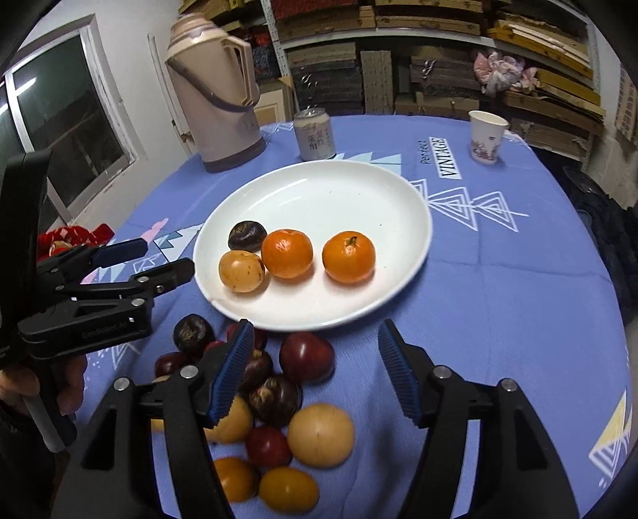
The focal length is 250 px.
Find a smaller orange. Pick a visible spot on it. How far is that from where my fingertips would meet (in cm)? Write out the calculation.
Where the fingertips would meet: pixel (317, 330), depth: about 12.9 cm
Smaller orange: pixel (348, 256), depth: about 19.7 cm
Ahead = object depth - fingertip depth = 19.7 - 12.9 = 6.8 cm
Right of the fingertips: about 2.6 cm
Down from the fingertips: about -4.1 cm
Distance = sqrt(ahead^2 + right^2 + down^2) = sqrt(6.8^2 + 2.6^2 + (-4.1)^2) = 8.4 cm
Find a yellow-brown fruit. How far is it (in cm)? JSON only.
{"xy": [241, 270], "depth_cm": 20.7}
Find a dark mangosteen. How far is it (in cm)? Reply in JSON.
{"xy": [247, 236], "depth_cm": 26.0}
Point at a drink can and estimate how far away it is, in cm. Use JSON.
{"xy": [315, 136], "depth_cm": 37.3}
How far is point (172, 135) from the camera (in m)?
1.223
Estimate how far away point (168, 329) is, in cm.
23.0
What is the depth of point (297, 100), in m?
1.233
